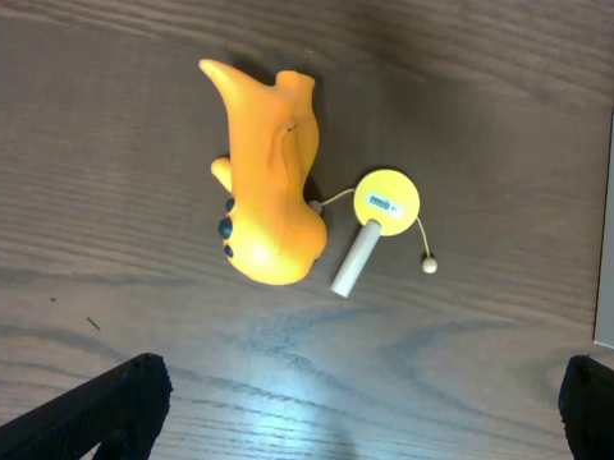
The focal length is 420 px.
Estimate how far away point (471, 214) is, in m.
0.326
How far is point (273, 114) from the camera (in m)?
0.259
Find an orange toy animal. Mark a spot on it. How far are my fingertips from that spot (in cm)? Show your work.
Where the fingertips would meet: pixel (354, 377), depth ≈ 9.5 cm
Orange toy animal: pixel (271, 228), depth ≈ 25.2 cm
Ahead = object depth − fingertip depth = 25.2 − 9.5 = 15.7 cm
Right of the fingertips ≈ -5.2 cm
Down from the fingertips ≈ -3.5 cm
Total distance = √(ahead² + right² + down²) = √(15.7² + (-5.2)² + (-3.5)²) = 16.9 cm
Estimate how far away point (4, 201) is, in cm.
30.6
